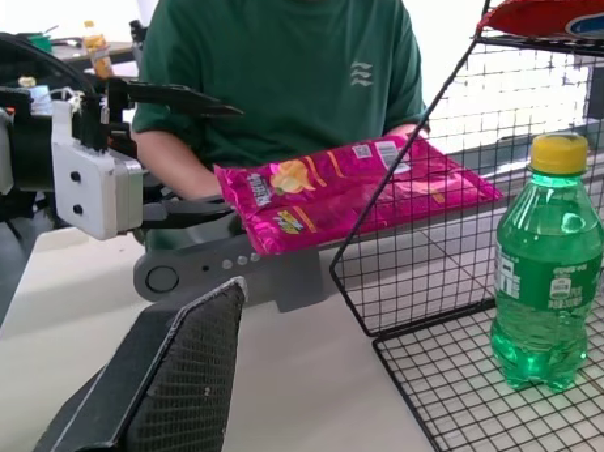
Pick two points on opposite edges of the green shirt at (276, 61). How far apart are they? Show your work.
Real span ≈ 45.7 cm
Endpoints: (143, 61), (420, 61)
Apparent span = 420 - 143 = 277 px
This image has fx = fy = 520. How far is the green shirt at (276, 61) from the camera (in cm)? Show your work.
Distance = focal length × real span / apparent span = 520 × 45.7 / 277 = 85.8 cm
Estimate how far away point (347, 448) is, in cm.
30.4
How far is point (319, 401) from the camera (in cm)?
34.1
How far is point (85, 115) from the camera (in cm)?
28.1
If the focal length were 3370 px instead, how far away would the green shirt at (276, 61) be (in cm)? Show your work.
Distance = focal length × real span / apparent span = 3370 × 45.7 / 277 = 556.0 cm
